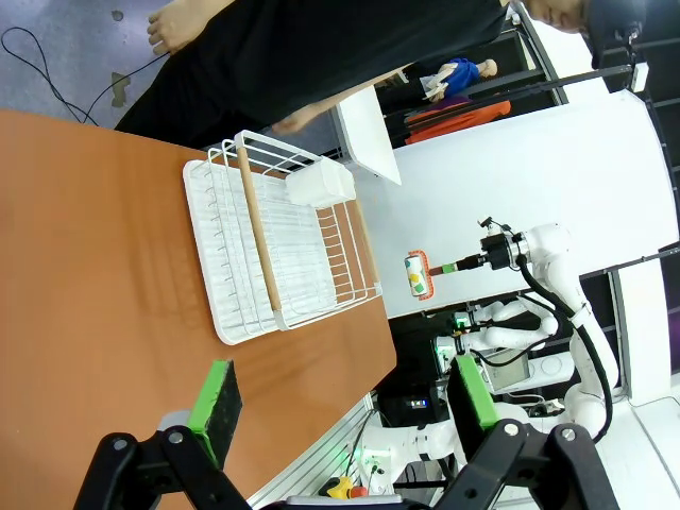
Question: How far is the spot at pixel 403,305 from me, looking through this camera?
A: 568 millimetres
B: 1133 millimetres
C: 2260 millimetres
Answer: C

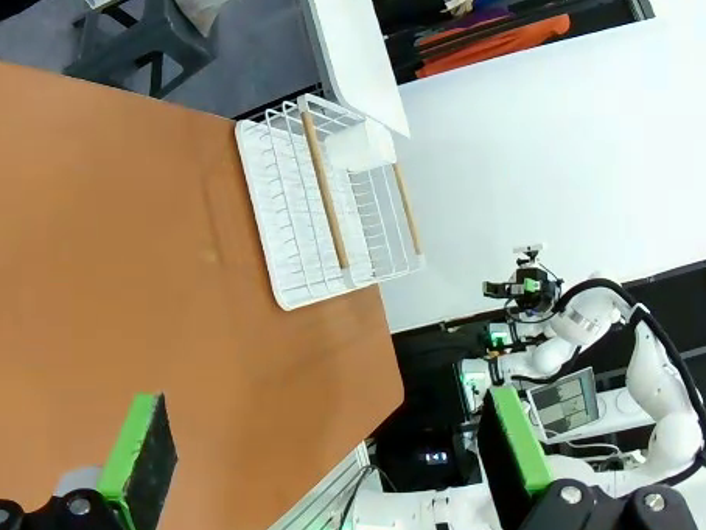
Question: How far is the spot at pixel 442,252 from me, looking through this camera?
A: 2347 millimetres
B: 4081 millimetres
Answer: A

